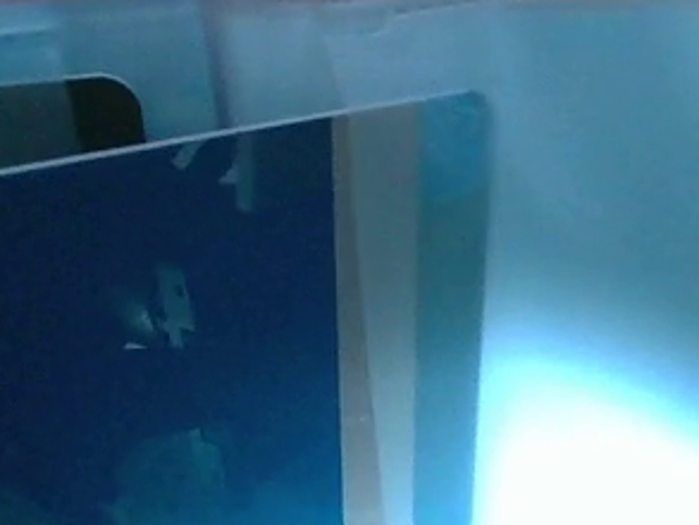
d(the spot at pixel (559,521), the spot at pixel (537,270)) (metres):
0.030
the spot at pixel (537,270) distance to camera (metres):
0.090
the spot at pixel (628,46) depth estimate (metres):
0.084
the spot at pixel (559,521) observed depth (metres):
0.100
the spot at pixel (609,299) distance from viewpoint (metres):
0.091
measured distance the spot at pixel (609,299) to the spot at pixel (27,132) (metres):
0.055
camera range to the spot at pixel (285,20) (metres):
0.083
